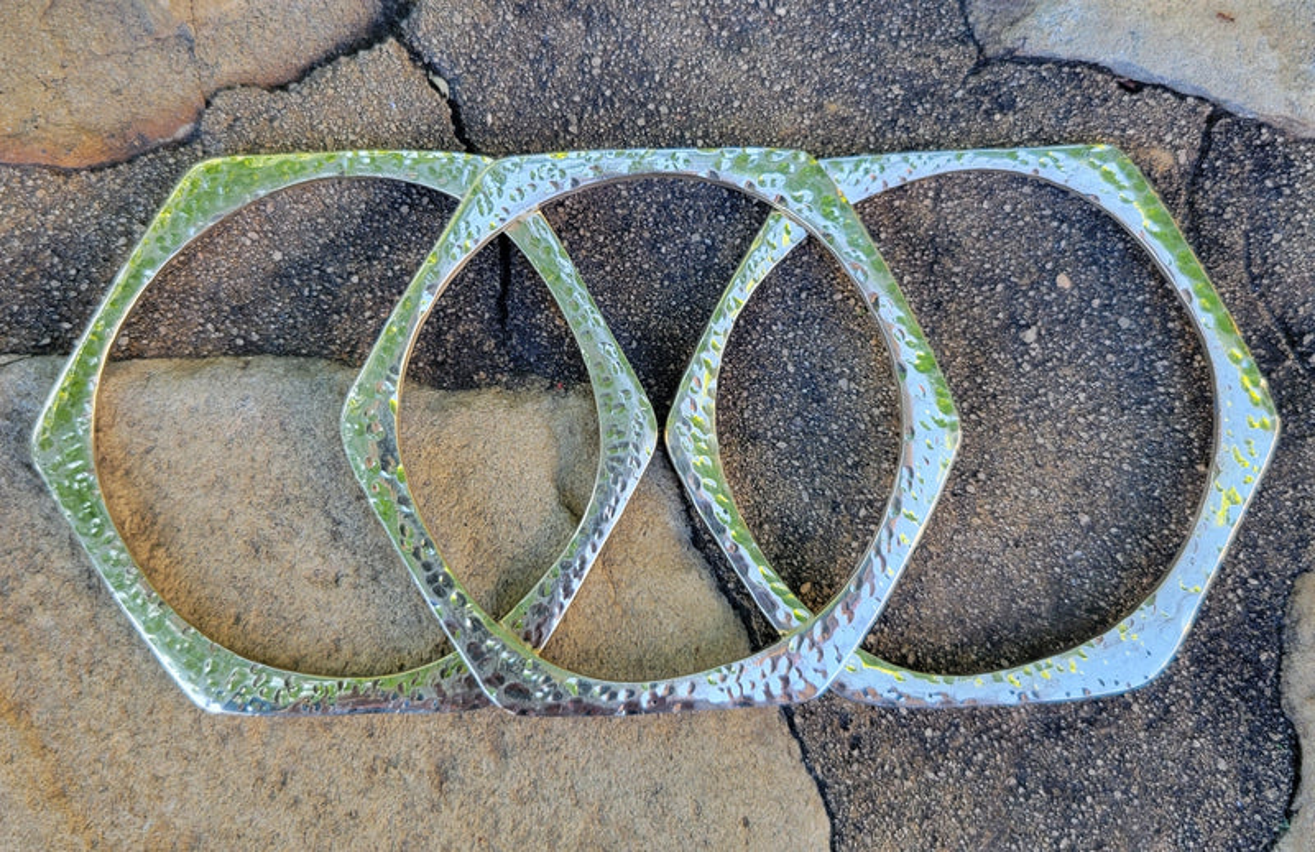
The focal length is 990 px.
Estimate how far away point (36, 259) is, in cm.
14.2
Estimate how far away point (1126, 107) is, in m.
0.136
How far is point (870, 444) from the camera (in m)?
0.139
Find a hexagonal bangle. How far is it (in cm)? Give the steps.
Pixel: (137, 591)
Edges: (73, 354), (590, 561)
Apparent size = sqrt((590 - 73)^2 + (561 - 354)^2) = 557 px
True size: about 7.2 cm
Distance from the camera = focal length * true size / apparent size = 990 * 7.2 / 557 = 12.8 cm
